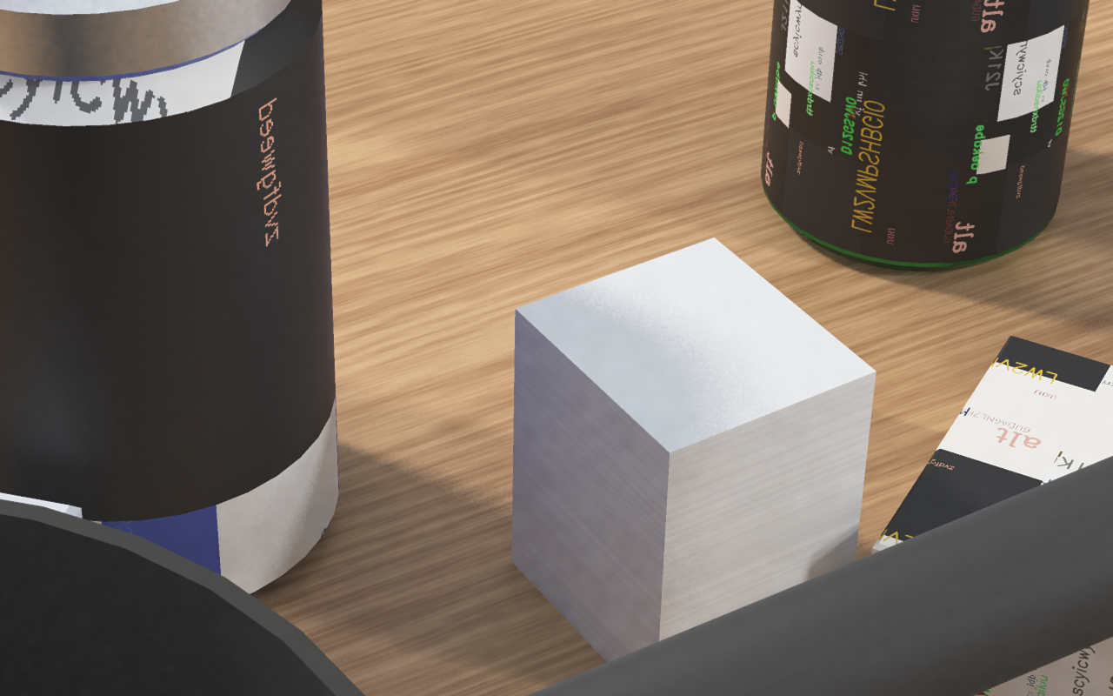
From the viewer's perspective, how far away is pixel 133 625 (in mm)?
372

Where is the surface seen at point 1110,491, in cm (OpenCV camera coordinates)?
(7.1, 1.8, 35.1)

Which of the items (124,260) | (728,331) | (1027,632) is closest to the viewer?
(1027,632)

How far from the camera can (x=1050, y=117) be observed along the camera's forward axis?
1.881ft

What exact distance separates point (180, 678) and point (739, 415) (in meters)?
0.12

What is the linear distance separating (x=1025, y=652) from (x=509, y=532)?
18.3 centimetres

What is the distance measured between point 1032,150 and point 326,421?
17.1 cm

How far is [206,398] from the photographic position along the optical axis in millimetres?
461

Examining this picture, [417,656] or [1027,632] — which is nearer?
[1027,632]

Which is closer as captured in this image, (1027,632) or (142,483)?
(1027,632)

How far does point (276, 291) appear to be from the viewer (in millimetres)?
461

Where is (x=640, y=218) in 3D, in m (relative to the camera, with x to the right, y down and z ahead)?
(0.018, -0.028, 0.603)

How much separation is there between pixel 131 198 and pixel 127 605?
8.6 centimetres

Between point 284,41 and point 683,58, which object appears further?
point 683,58

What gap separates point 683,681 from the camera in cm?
33.8

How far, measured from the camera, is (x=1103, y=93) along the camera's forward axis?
2.133ft

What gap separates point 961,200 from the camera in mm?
573

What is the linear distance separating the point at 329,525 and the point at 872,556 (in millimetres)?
186

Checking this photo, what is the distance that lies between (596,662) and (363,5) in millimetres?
242

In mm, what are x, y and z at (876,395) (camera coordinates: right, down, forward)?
(65, 10, 553)

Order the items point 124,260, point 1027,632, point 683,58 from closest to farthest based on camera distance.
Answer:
point 1027,632
point 124,260
point 683,58

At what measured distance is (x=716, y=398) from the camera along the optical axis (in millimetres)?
455

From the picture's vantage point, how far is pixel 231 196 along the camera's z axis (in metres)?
0.44
